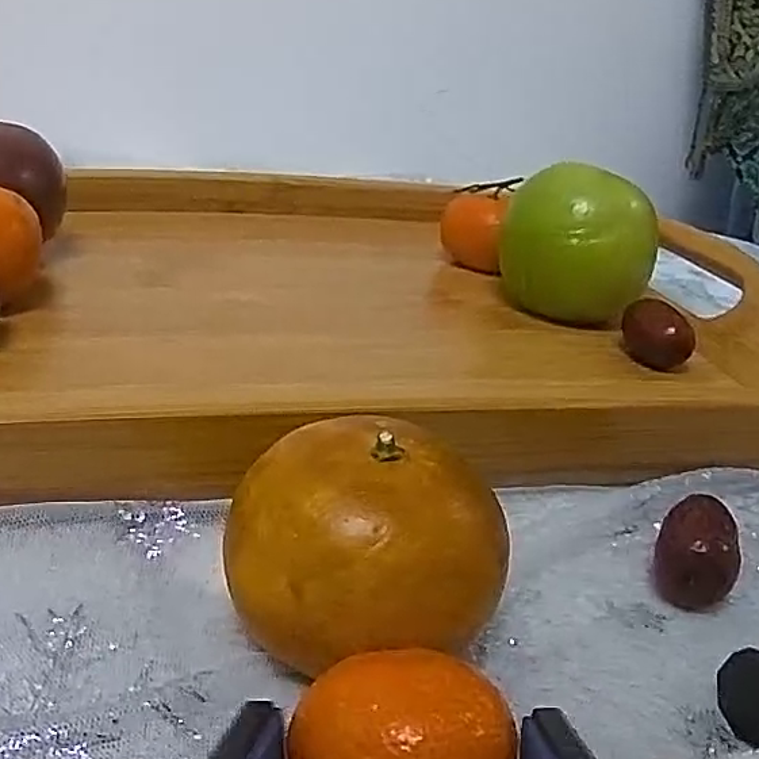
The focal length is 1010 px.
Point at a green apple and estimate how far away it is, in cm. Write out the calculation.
Location: (575, 241)
Opposite edges: (498, 229), (655, 260)
Size in the image = sqrt((655 - 498)**2 + (260 - 229)**2) = 160 px
Physical size ~ 5.8 cm
Depth = focal length * physical size / size in the image = 1010 * 5.8 / 160 = 36.6 cm
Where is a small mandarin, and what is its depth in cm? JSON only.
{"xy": [471, 232], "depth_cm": 40.0}
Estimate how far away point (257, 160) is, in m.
0.770
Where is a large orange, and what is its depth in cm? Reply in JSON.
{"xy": [367, 562], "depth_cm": 17.4}
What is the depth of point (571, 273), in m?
0.346
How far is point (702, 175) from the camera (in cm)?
83.3
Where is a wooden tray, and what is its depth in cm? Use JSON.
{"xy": [199, 457], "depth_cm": 21.7}
